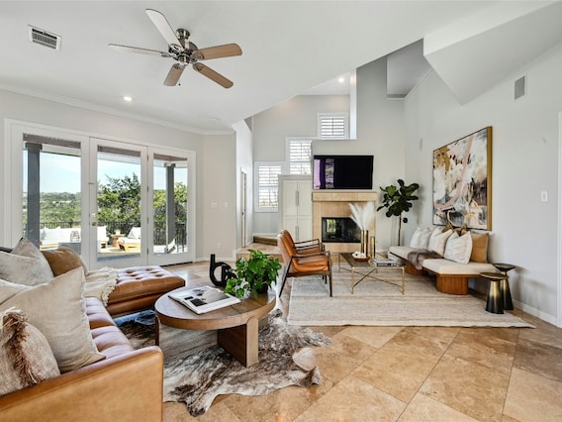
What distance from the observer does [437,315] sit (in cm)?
261

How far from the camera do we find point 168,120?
4945 mm

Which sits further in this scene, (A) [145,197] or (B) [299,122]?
(B) [299,122]

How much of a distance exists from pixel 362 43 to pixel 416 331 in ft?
9.21

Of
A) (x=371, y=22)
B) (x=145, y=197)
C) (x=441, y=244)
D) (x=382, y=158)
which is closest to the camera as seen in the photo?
(x=371, y=22)

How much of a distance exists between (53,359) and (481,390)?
2.20 meters

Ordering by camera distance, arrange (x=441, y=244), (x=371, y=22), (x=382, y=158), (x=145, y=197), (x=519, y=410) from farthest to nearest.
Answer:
(x=382, y=158) > (x=145, y=197) > (x=441, y=244) > (x=371, y=22) > (x=519, y=410)

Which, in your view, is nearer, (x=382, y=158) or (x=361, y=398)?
(x=361, y=398)

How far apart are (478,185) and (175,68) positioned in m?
3.93

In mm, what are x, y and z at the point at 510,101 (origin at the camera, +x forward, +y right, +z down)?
(2914, 2705, -1288)

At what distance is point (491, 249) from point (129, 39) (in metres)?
4.76

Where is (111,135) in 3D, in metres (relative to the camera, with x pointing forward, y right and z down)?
(4.48, -2.80, -1.26)

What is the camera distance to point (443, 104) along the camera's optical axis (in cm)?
420

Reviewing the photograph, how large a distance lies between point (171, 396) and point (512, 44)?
13.3 ft

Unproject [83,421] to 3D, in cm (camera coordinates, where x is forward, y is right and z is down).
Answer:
(90, -65, 70)

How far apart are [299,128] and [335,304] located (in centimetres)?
569

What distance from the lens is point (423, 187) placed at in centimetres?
500

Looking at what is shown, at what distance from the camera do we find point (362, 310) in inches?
109

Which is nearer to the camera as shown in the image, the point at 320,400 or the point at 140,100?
the point at 320,400

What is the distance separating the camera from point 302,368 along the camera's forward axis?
1.81 m

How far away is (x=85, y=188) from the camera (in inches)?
167

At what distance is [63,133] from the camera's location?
402 centimetres

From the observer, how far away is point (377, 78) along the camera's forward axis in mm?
5890
